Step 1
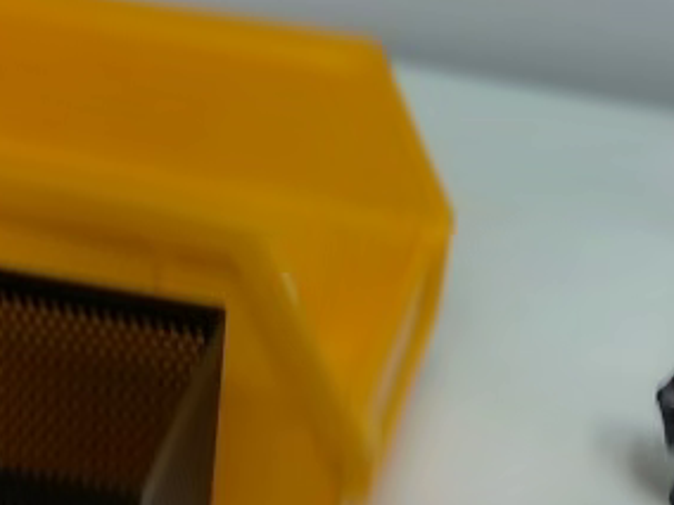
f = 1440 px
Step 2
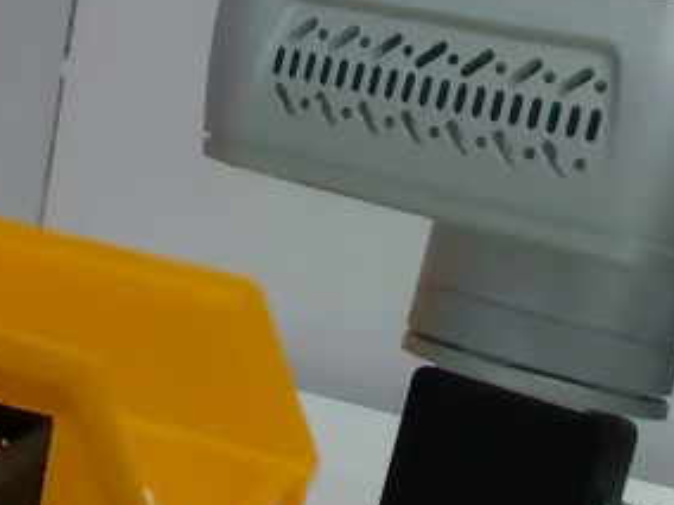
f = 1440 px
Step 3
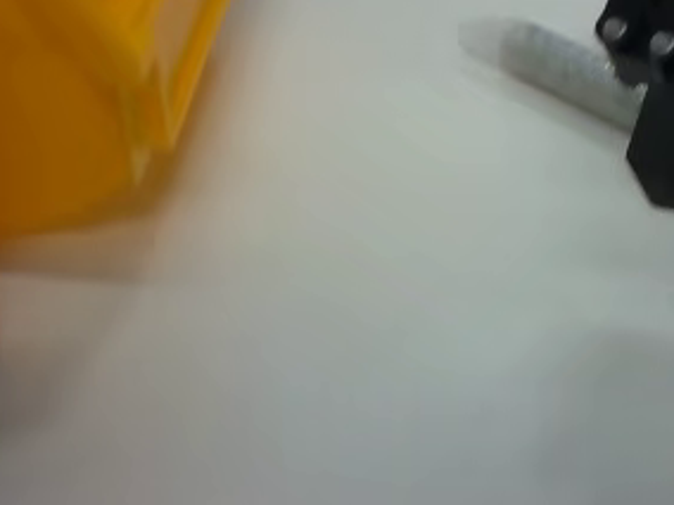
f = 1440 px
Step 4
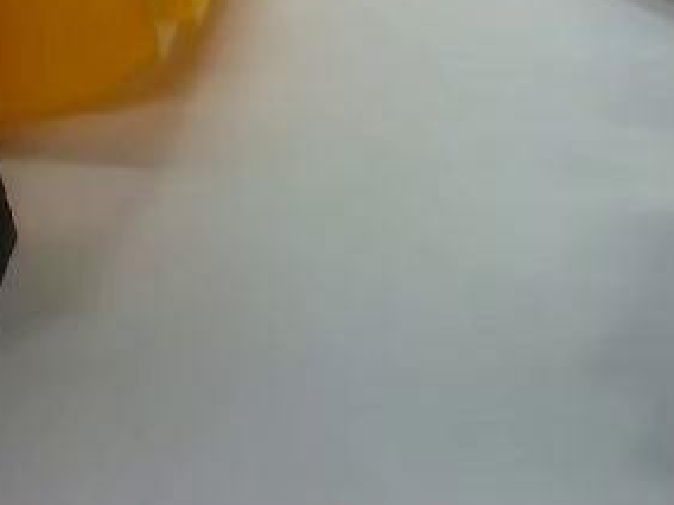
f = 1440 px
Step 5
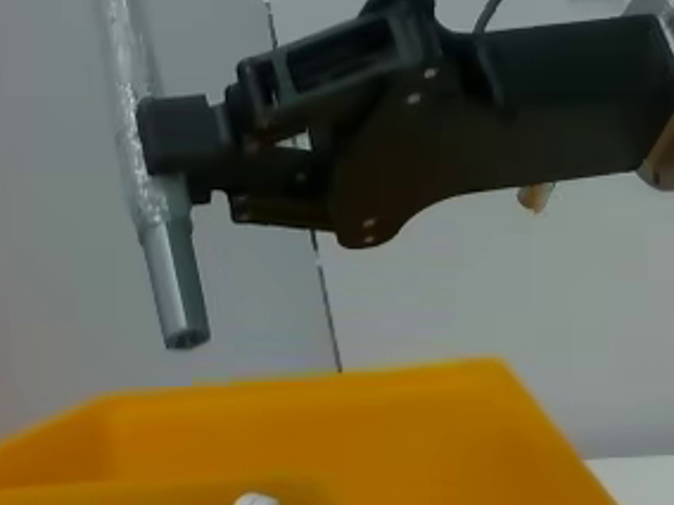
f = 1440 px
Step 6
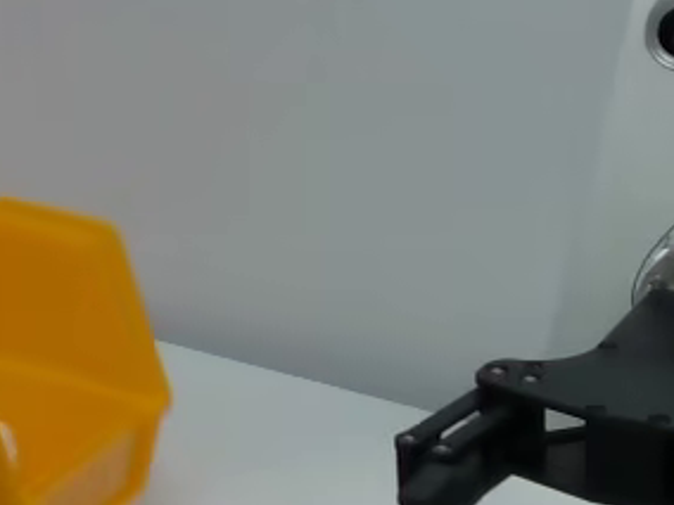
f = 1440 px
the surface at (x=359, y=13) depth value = 84 centimetres.
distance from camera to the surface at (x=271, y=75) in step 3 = 40 centimetres.
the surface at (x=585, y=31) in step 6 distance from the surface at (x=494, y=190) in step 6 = 10 centimetres.
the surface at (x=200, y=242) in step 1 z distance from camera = 36 centimetres.
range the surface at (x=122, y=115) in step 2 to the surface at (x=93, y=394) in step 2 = 48 centimetres.
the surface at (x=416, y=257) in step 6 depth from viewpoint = 85 centimetres.
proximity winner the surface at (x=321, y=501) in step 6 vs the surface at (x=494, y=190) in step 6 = The surface at (x=321, y=501) in step 6.
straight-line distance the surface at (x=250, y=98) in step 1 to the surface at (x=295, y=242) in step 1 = 5 centimetres.
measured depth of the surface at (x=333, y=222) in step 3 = 35 centimetres.
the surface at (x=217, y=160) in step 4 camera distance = 32 centimetres.
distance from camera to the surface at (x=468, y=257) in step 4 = 29 centimetres.
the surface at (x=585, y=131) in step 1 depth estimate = 73 centimetres.
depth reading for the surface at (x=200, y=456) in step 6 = 67 centimetres.
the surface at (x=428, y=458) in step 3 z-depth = 29 centimetres.
